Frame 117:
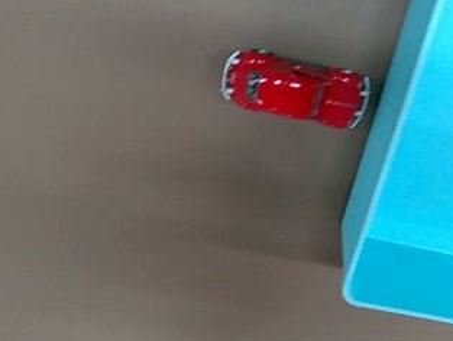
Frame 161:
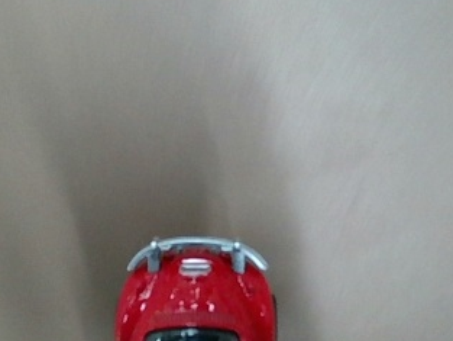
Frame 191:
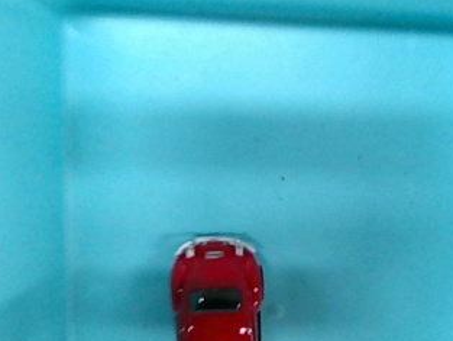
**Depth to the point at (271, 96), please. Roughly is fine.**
It's roughly 275 millimetres from the lens.

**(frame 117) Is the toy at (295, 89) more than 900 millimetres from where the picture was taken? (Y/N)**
N

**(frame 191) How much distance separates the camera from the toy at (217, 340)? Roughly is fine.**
Looks like 251 millimetres.

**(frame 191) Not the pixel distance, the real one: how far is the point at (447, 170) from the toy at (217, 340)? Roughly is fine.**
~144 millimetres

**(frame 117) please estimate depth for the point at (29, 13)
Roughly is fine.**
Its depth is about 454 millimetres.

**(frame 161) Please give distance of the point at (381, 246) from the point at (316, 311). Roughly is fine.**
Straight line: 35 millimetres.

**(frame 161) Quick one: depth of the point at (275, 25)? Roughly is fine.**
Estimated at 203 millimetres.

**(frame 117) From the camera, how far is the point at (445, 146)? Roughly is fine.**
It's about 475 millimetres away.

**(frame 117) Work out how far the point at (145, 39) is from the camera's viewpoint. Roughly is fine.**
That's 456 millimetres.

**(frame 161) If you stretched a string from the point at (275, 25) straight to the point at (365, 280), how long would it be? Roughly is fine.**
Around 101 millimetres, point to point.

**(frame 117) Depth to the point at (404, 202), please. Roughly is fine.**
It's about 497 millimetres away.

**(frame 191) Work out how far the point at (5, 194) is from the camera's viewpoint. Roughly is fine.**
Maybe 211 millimetres.

